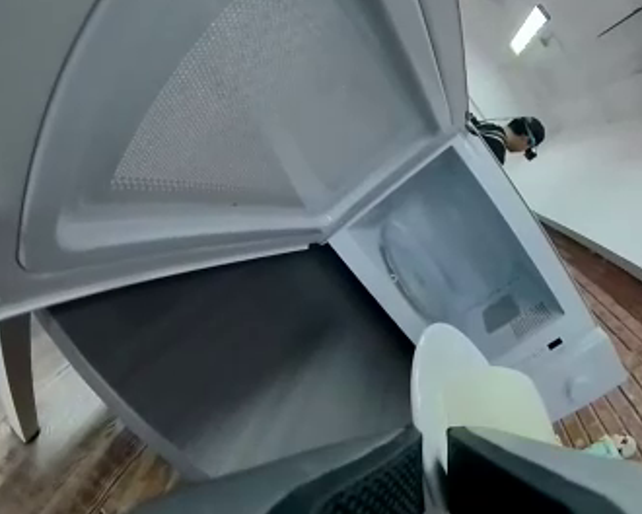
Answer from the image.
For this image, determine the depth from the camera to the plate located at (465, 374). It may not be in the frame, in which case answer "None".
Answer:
Around 0.126 metres.
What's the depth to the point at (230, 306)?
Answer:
Approximately 0.249 metres.
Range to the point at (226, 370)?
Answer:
Maybe 0.210 metres.
